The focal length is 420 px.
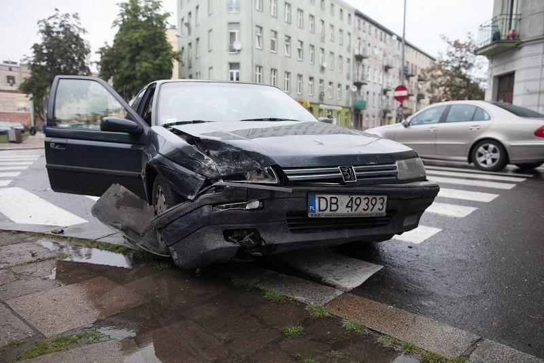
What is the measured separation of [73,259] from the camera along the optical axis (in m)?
3.75

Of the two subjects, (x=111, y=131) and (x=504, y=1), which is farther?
(x=504, y=1)

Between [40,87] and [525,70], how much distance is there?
33909mm

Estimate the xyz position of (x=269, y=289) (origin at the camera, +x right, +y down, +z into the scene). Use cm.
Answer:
(-2, 76, 299)

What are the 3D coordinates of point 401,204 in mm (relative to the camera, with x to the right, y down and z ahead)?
(946, 169, 3096)

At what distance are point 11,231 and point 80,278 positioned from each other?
6.52ft

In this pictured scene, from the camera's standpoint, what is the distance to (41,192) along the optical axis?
24.6 feet

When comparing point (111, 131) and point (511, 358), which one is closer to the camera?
point (511, 358)

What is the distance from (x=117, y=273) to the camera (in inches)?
133

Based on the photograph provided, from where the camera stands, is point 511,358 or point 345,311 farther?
point 345,311

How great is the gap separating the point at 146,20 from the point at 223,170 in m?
42.8

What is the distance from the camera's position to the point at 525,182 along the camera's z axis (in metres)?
7.71

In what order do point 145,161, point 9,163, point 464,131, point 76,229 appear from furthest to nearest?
point 9,163
point 464,131
point 76,229
point 145,161

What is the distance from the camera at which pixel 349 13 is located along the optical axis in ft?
181

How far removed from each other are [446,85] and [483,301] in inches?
1327

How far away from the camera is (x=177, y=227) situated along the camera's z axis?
2.82 meters

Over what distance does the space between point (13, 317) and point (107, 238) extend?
68.0 inches

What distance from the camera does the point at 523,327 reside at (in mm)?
2457

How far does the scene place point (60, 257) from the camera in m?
3.78

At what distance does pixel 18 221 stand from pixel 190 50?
138 feet

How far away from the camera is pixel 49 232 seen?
4586mm

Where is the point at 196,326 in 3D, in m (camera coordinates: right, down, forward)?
(-0.44, 0.85, 2.48)

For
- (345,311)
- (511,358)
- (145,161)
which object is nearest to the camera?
(511,358)
